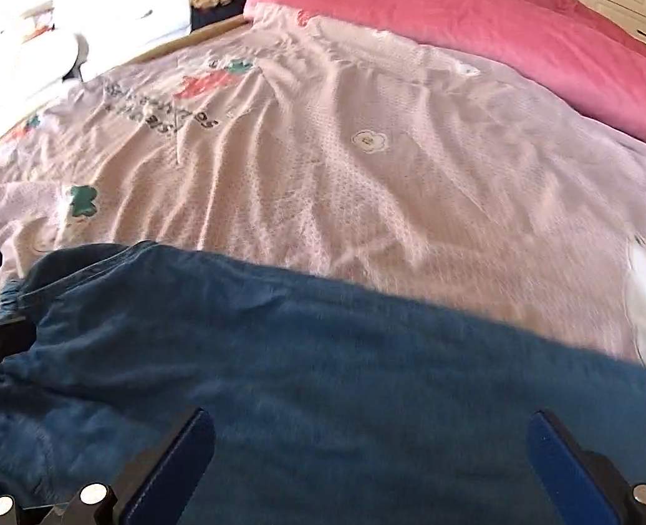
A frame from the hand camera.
The camera is separated from the blue denim pants at (350, 395) by 16 cm.
A string stretched from the blue denim pants at (350, 395) to the spot at pixel (558, 202) would measure 22 cm.
From the viewpoint of this photo, the spot at pixel (600, 170) is 29 cm away.
Measured from the camera, the spot at pixel (225, 299) is 19 cm away.
Relative to the camera, the spot at pixel (456, 477) sits at a depth of 13 cm.
From the lens, the spot at pixel (482, 381) is about 16 cm away.
The distance from the spot at pixel (600, 170) to the spot at pixel (482, 381) is 27 cm.
The distance of the spot at pixel (337, 482) from the spot at pixel (456, 477) is about 5 cm.
